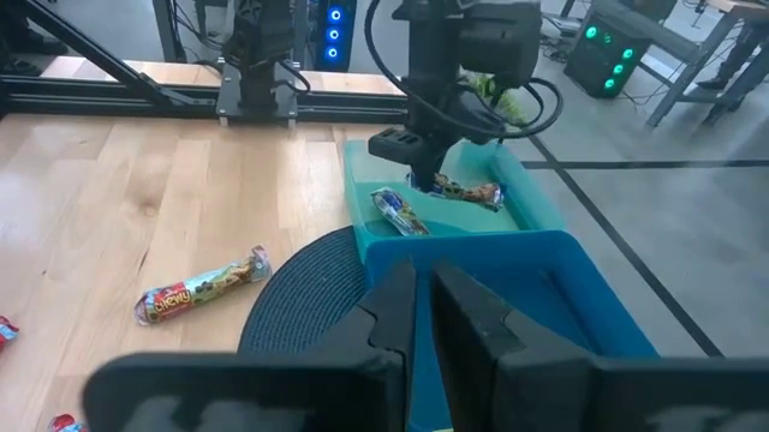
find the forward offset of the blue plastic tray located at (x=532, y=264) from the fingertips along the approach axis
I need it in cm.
35.2
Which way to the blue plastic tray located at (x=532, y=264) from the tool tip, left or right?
right
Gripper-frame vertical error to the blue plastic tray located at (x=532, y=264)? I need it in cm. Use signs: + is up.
-18.3
